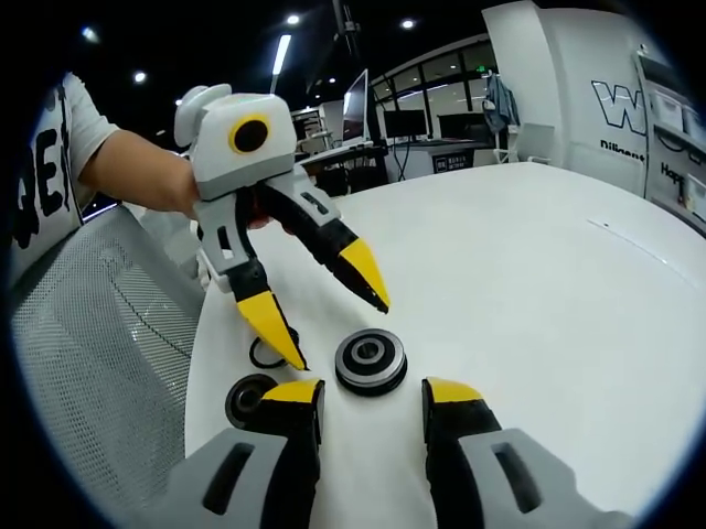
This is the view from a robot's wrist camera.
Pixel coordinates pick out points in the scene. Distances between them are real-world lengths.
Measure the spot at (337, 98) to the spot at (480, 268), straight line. Around 5.332 meters.
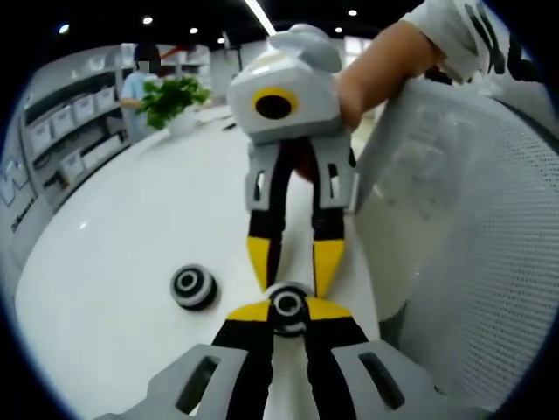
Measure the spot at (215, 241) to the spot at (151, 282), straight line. Around 0.090 meters.
